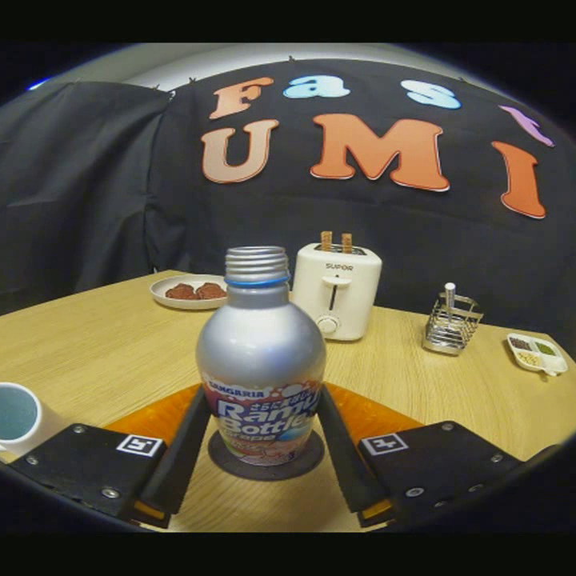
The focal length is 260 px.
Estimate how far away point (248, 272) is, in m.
0.11
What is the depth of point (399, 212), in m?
0.56
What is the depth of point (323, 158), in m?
0.60
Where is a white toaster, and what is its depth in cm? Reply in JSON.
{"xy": [336, 277], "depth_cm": 37.5}
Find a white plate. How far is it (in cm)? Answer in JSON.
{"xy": [194, 278], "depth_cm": 67.4}
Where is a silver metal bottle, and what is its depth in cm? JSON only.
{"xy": [262, 354], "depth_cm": 10.3}
